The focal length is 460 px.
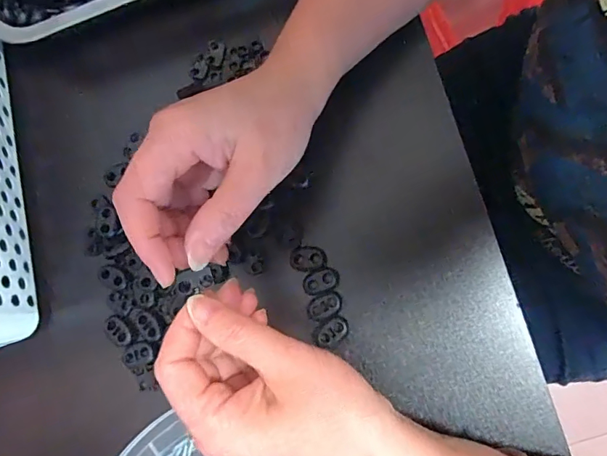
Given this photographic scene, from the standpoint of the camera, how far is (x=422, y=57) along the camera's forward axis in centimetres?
34.5

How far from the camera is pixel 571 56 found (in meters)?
0.232

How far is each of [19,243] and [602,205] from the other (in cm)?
34.8

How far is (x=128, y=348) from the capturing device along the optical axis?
0.295 meters

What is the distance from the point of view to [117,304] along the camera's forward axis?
0.305 m

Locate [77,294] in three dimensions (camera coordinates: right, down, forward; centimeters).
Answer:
(-15.9, 4.7, 32.2)

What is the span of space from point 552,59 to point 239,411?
9.18 inches

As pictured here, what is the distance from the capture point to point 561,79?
239mm

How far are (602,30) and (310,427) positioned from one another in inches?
8.76

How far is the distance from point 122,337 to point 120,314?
1.7 cm

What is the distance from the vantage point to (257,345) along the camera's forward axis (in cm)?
19.9

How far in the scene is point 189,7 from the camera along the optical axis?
338mm

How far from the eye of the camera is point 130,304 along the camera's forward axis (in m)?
0.301

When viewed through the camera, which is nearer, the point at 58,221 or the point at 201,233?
the point at 201,233

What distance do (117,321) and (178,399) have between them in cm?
12.6

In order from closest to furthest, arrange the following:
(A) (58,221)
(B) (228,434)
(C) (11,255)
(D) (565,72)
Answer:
(B) (228,434) < (D) (565,72) < (C) (11,255) < (A) (58,221)

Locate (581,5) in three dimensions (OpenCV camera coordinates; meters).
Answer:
(0.132, -0.106, 0.219)

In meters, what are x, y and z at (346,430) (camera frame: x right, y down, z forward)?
(0.017, 0.081, 0.183)

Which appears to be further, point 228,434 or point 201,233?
point 201,233

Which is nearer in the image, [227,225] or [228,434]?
[228,434]

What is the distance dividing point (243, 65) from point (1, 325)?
22.4 centimetres

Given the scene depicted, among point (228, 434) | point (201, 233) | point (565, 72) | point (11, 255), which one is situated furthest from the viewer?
point (11, 255)

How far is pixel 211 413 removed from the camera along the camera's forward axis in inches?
7.38
